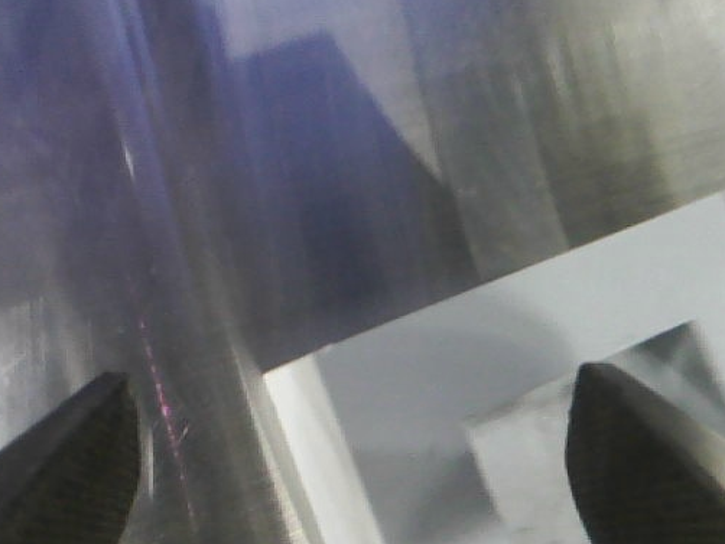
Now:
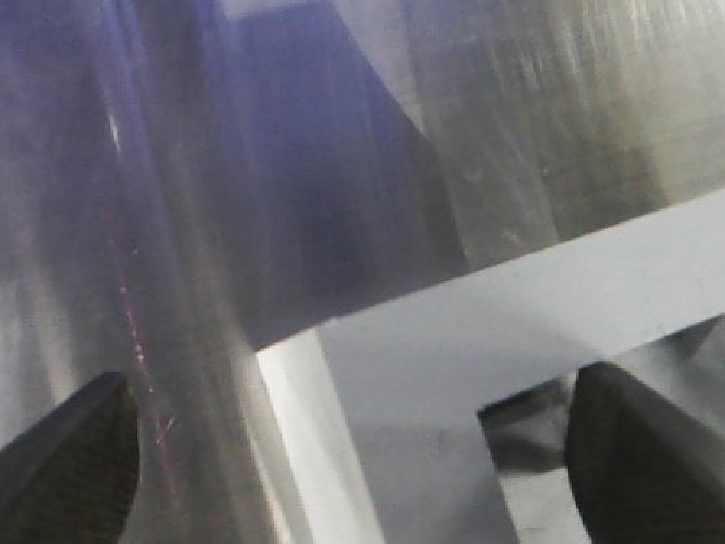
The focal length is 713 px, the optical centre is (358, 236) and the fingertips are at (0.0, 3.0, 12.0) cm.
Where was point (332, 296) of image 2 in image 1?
[339, 308]
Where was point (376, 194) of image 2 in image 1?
[378, 210]
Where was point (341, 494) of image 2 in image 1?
[346, 500]
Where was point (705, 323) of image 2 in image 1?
[673, 331]
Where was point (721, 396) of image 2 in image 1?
[692, 390]
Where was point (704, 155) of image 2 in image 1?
[689, 167]
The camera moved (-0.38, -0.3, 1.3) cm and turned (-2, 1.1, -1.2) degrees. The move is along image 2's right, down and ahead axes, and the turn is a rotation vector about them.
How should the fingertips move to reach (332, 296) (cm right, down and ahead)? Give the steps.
Same point in image 1: (339, 308)
Lens distortion: small
Corrected for the turn = (339, 308) rotated by (2, -1.1, 1.2) degrees = (324, 282)
Shift in y = 282 - 296 = -14 px
Pixels from centre = 282 - 236 = 46 px
Depth = (focal length × move down - pixels from centre × move ahead) / shift = (713 × (-0.3) - 46 × 1.3) / (-14) = (-213.9 - 59.8) / (-14) = -273.7 / (-14) = 19.6 cm
Right of the camera = (x - centre x) × depth / focal length = (332 - 358) × 19.6 / 713 = -0.7 cm
Down from the camera = (y - centre y) × depth / focal length = (296 - 236) × 19.6 / 713 = 1.6 cm
From the fingertips = (right, down, depth) - fingertips = (-0.7, 1.6, 19.6) - (0.0, 3.0, 12.0) = (-0.7, -1.4, 7.6) cm
Between the fingers? no
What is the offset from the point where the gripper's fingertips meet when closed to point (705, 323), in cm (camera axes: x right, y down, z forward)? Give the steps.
Same point in image 1: (673, 331)
Lens distortion: small
Corrected for the turn = (673, 331) rotated by (2, -1.1, 1.2) degrees = (654, 311)
Shift in x = 654 - 705 = -51 px
Pixels from centre = 654 - 358 = 296 px
Depth = (focal length × move right - pixels from centre × move ahead) / shift = (713 × (-0.38) - 296 × 1.3) / (-51) = (-270.94 - 384.8) / (-51) = -655.74 / (-51) = 12.9 cm
Right of the camera = (x - centre x) × depth / focal length = (705 - 358) × 12.9 / 713 = 6.3 cm
Down from the camera = (y - centre y) × depth / focal length = (323 - 236) × 12.9 / 713 = 1.6 cm
From the fingertips = (right, down, depth) - fingertips = (6.3, 1.6, 12.9) - (0.0, 3.0, 12.0) = (6.3, -1.4, 0.9) cm
Between the fingers? no
